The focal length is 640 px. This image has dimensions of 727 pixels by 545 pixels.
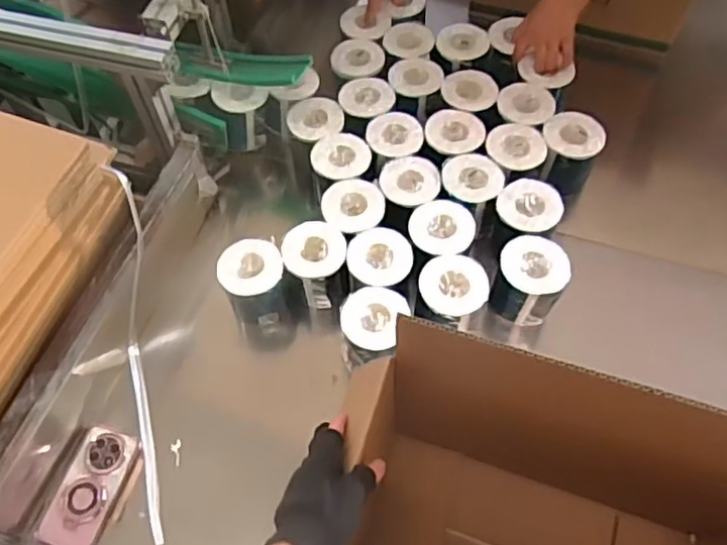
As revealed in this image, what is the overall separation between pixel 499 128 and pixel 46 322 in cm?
77.5

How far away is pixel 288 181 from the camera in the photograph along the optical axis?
1.294 m

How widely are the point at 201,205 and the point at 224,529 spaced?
52.1 centimetres

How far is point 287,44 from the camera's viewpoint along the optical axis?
47.45 inches

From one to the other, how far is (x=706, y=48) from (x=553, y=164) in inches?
42.10

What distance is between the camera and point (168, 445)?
924mm

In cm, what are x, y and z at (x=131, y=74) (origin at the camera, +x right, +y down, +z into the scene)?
(-35.0, -30.0, 95.1)

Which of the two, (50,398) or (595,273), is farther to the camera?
(595,273)

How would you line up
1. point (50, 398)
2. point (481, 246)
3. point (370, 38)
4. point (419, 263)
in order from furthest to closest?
point (370, 38) → point (481, 246) → point (419, 263) → point (50, 398)

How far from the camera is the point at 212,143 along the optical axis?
1143mm

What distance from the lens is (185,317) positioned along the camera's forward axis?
3.817ft

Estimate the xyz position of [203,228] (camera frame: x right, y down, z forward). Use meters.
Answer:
(-0.289, -0.079, 1.142)

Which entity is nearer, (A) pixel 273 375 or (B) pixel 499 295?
(B) pixel 499 295

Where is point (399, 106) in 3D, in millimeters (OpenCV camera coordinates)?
(63, -294, 1136)

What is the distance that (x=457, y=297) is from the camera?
3.016 ft

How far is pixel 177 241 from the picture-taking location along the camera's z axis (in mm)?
1048

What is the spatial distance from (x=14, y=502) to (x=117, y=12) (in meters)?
1.219

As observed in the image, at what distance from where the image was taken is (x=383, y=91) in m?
1.128

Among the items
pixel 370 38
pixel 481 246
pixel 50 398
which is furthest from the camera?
pixel 370 38

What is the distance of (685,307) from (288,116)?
797 millimetres

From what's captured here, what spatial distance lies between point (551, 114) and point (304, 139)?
1.361 feet

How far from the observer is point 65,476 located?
2.915 ft

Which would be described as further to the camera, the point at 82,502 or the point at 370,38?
the point at 370,38
